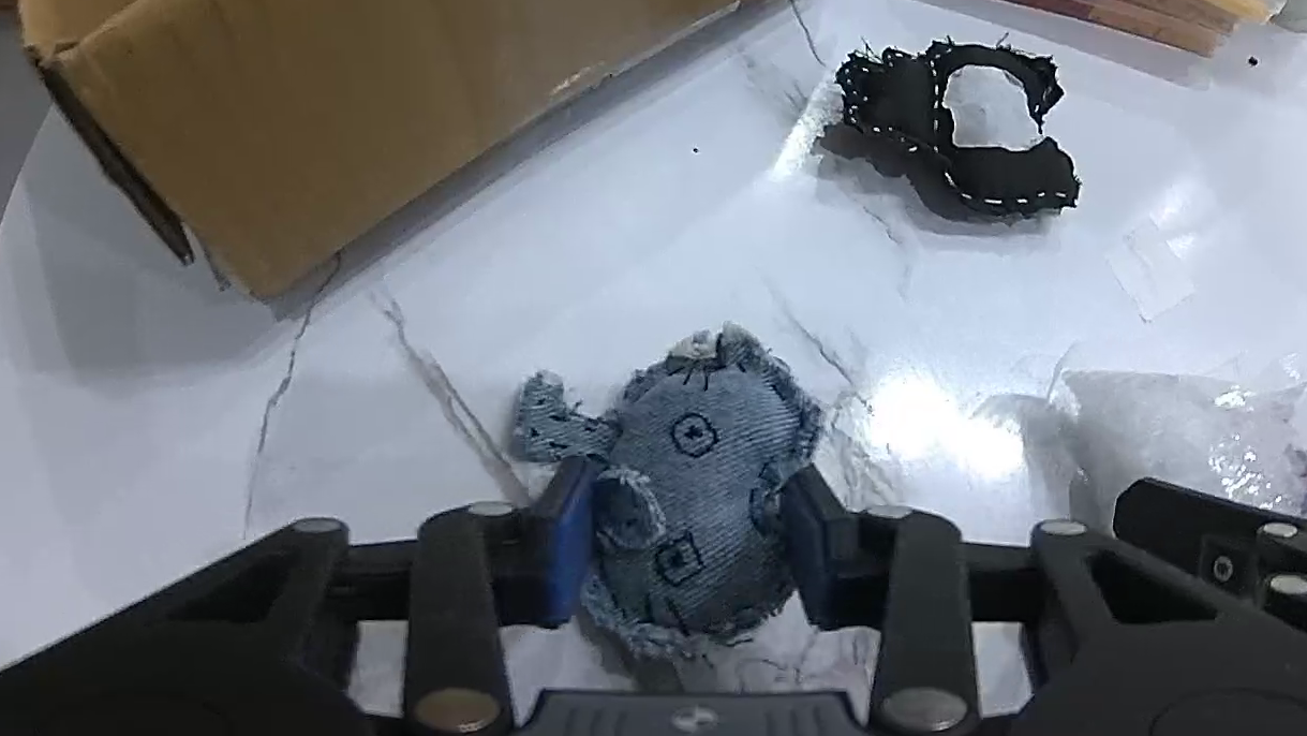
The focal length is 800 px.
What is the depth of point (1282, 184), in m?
0.227
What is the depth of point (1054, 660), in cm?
7.5
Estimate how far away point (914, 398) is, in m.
0.183
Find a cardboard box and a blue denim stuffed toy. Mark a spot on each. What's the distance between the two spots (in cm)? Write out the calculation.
Cardboard box: pixel (273, 81), depth: about 11.6 cm
Blue denim stuffed toy: pixel (702, 439), depth: about 14.5 cm
Gap in the image plane: about 9.4 cm
Depth gap = 14.5 - 11.6 = 2.9 cm
Total distance = sqrt(gap in the image plane^2 + depth gap^2) = sqrt(9.4^2 + 2.9^2) = 9.8 cm
